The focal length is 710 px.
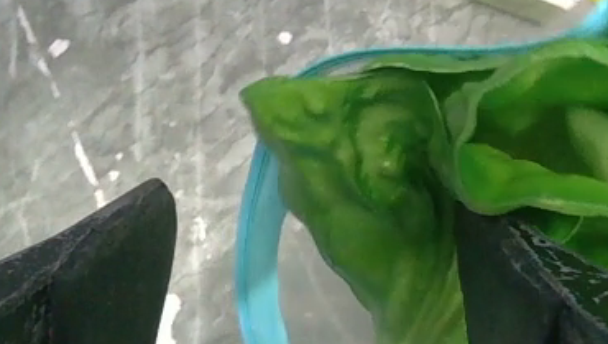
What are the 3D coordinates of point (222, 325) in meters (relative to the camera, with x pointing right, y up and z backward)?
(-0.037, -0.071, -0.342)

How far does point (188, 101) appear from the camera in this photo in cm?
33.6

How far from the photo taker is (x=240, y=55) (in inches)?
13.77

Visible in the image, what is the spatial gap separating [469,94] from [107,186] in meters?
0.214

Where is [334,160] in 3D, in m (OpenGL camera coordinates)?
(0.007, 0.003, -0.148)

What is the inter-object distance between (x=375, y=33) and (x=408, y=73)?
25.7cm

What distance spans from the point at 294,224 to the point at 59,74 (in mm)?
133

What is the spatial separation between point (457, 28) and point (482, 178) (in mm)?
315

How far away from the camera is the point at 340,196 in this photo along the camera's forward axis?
15.1 centimetres

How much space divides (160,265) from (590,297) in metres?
0.080

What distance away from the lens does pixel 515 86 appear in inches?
4.93

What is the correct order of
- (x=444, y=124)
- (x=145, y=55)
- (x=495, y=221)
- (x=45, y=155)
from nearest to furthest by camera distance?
(x=495, y=221), (x=444, y=124), (x=45, y=155), (x=145, y=55)

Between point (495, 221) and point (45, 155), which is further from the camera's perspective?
point (45, 155)

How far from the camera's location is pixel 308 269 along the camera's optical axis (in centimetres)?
36.6

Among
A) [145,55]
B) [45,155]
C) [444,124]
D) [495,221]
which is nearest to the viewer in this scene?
[495,221]

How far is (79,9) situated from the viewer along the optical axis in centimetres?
31.1

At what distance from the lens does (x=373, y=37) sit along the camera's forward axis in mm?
391

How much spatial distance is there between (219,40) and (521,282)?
0.272 m

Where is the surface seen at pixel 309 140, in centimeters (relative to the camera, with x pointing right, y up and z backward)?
(0.1, 0.7, -14.7)

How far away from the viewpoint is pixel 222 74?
34.5 centimetres

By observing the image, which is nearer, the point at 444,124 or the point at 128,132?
the point at 444,124

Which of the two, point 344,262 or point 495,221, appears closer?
point 495,221

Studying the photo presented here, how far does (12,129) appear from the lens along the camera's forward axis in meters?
0.297
